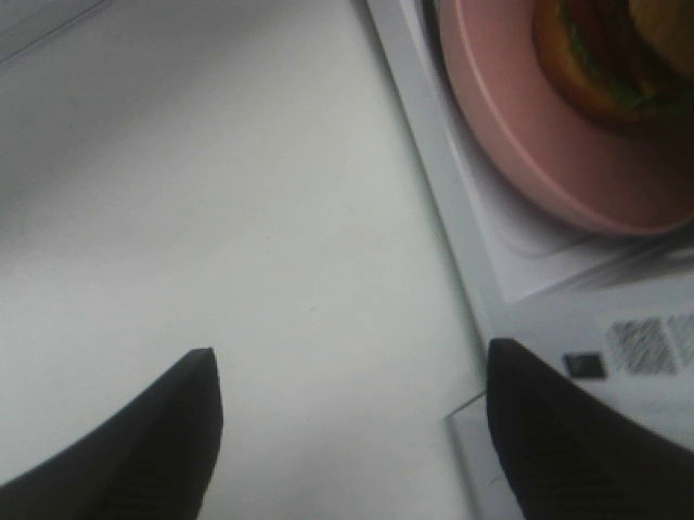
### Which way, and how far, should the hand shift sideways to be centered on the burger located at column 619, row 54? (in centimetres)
Just about 14.6 cm right.

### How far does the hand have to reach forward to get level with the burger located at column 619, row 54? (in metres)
Still 0.198 m.

